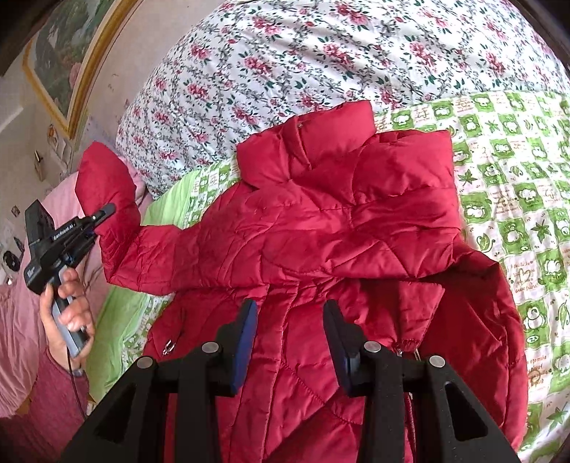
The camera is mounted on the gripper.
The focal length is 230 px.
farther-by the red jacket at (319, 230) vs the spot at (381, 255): 7.0 centimeters.
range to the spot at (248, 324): 9.6 centimeters.
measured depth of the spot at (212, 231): 33.8 centimeters.
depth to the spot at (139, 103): 45.2 centimeters.
